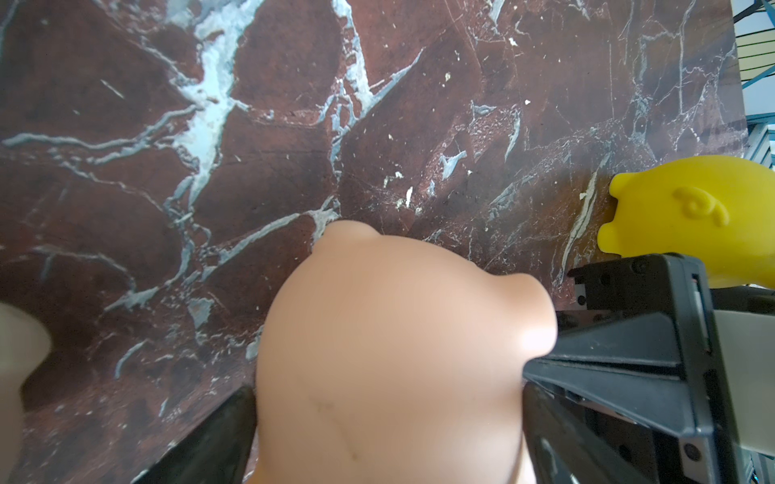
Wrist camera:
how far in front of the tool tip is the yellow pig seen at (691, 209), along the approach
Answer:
11.8 centimetres
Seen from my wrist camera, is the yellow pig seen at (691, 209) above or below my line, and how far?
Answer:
2.0 centimetres up
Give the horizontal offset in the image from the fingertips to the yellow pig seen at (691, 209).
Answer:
21.6 centimetres to the right
